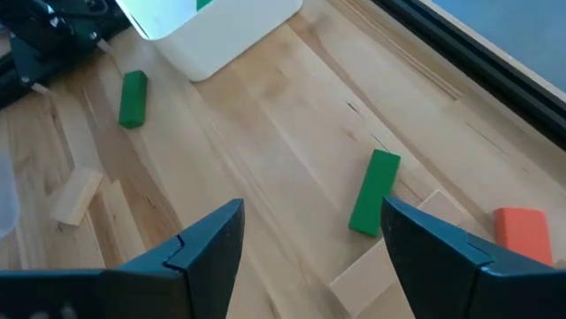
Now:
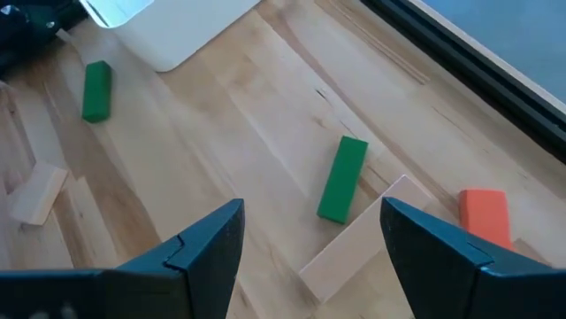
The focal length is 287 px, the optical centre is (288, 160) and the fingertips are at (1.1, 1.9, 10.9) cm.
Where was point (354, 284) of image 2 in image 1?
[386, 300]
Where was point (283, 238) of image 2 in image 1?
[313, 250]
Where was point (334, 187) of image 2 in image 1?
[366, 200]
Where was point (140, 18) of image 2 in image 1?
[180, 31]
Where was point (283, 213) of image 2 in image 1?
[313, 225]
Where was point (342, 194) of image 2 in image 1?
[373, 207]
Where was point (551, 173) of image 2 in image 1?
out of view
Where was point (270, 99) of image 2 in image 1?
[300, 111]
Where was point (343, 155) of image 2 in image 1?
[375, 168]
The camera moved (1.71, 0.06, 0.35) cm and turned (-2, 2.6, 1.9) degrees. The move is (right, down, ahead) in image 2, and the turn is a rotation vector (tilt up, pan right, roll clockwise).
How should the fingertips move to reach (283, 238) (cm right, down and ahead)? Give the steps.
Match in image 1: (313, 250)
Lens distortion: small
Corrected for the turn = (313, 250) rotated by (2, -2.6, -1.9) degrees = (302, 238)
Disparity in x = 302 - 283 = 19 px
Pixels from centre = 302 - 288 = 14 px
Depth = (focal length × move right - pixels from centre × move ahead) / disparity = (287 × 1.71 - 14 × 0.35) / 19 = (490.77 - 4.9) / 19 = 485.87 / 19 = 25.6 cm
Right of the camera = (x - centre x) × depth / focal length = (283 - 288) × 25.6 / 287 = -0.4 cm
Down from the camera = (y - centre y) × depth / focal length = (238 - 160) × 25.6 / 287 = 7.0 cm
Offset = (right, down, depth) - fingertips = (-0.4, 7.0, 25.6) - (1.1, 1.9, 10.9) = (-1.5, 5.1, 14.7) cm
Between the fingers? no
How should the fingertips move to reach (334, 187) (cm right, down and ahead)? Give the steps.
Match in image 1: (366, 200)
Lens distortion: small
Corrected for the turn = (366, 200) rotated by (2, -2.6, -1.9) degrees = (353, 187)
Disparity in x = 353 - 334 = 19 px
Pixels from centre = 353 - 288 = 65 px
Depth = (focal length × move right - pixels from centre × move ahead) / disparity = (287 × 1.71 - 65 × 0.35) / 19 = (490.77 - 22.75) / 19 = 468.02 / 19 = 24.6 cm
Right of the camera = (x - centre x) × depth / focal length = (334 - 288) × 24.6 / 287 = 3.9 cm
Down from the camera = (y - centre y) × depth / focal length = (187 - 160) × 24.6 / 287 = 2.3 cm
Offset = (right, down, depth) - fingertips = (3.9, 2.3, 24.6) - (1.1, 1.9, 10.9) = (2.8, 0.4, 13.7) cm
Between the fingers? no
